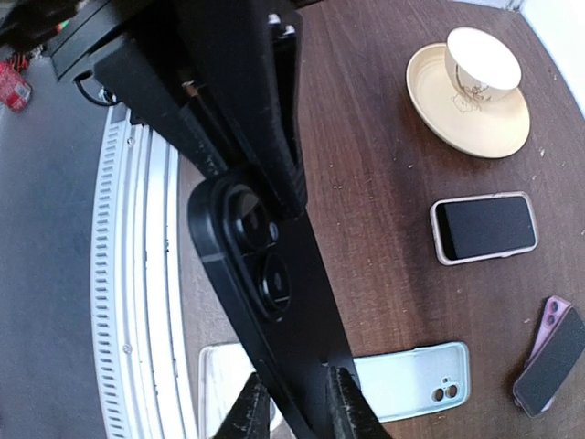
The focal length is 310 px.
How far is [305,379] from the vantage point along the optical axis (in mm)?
87

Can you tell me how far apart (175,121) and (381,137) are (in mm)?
335

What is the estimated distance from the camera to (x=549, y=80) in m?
0.408

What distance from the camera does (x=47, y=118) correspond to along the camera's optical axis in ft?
1.345

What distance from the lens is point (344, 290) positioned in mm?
324

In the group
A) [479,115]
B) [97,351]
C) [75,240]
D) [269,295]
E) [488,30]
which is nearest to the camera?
[269,295]

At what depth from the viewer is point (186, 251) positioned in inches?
13.43

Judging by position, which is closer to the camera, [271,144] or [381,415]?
[271,144]

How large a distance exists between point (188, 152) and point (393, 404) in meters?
0.327

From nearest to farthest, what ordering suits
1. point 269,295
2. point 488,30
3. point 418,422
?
point 269,295 → point 418,422 → point 488,30

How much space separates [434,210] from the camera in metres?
0.336

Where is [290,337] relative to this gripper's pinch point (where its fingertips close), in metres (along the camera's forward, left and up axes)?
(-0.007, 0.004, 0.020)

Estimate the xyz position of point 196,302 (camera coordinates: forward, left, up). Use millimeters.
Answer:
(324, 111, -94)

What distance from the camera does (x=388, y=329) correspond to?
0.310 metres

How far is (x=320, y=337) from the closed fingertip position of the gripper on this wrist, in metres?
0.020

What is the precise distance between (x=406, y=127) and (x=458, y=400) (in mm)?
344

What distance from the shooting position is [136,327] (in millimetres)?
315

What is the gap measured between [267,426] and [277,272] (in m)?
0.041

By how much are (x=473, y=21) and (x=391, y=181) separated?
41.5cm

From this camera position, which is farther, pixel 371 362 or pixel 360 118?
pixel 360 118

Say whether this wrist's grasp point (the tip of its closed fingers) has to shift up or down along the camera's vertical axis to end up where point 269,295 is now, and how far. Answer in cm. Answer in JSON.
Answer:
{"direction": "up", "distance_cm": 3.5}

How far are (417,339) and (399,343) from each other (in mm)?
20

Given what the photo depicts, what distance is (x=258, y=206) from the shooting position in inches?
3.25

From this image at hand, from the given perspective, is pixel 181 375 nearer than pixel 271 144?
No

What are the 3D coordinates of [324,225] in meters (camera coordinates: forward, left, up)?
(0.345, -0.030, -0.009)

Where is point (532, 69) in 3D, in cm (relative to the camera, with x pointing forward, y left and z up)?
(41.4, -43.7, 27.3)

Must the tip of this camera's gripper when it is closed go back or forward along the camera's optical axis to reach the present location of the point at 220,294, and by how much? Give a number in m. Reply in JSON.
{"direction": "back", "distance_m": 0.024}
